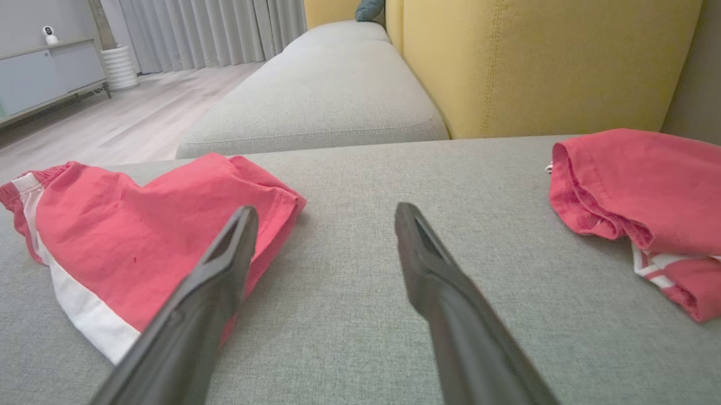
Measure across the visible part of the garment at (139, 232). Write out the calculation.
Physical span ≈ 17.0 cm
Endpoints: (51, 278), (262, 169)
Span in the image = √((262 − 51)² + (278 − 169)²) = 237 px
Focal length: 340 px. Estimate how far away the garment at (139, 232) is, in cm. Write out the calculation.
Distance = focal length × physical span ÷ span in the image = 340 × 17.0 ÷ 237 = 24.4 cm
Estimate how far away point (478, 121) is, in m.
0.58
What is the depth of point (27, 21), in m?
2.50
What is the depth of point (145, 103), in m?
2.60
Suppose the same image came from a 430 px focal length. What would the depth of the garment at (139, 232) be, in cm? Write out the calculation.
Distance = focal length × physical span ÷ span in the image = 430 × 17.0 ÷ 237 = 30.8 cm
